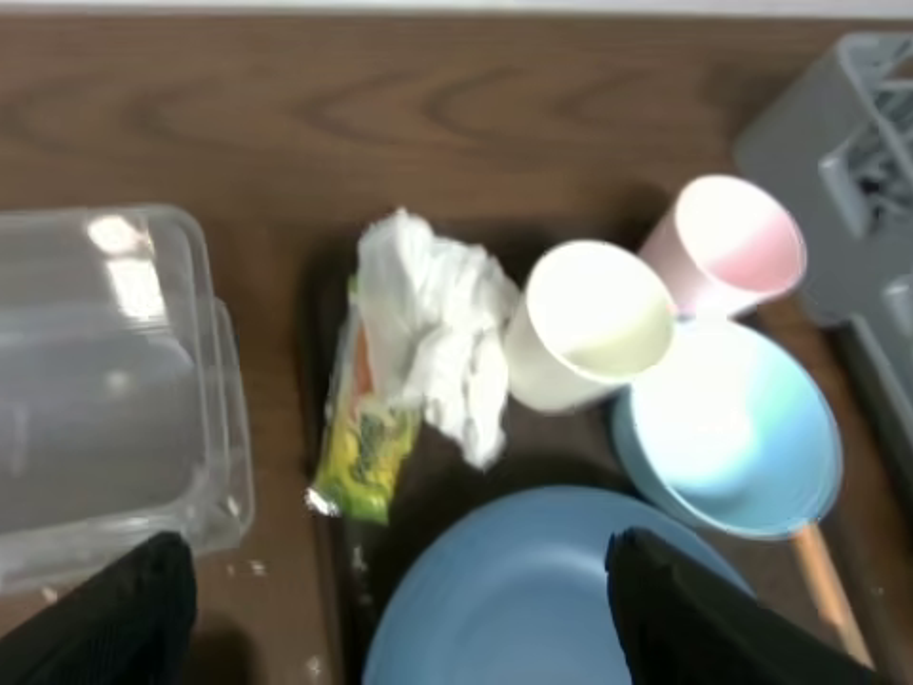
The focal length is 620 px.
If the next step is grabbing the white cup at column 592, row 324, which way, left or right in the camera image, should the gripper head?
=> Right
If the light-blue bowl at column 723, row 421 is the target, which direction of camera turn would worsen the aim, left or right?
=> Left
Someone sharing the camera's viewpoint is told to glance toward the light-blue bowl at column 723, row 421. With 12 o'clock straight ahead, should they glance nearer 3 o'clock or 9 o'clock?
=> 3 o'clock
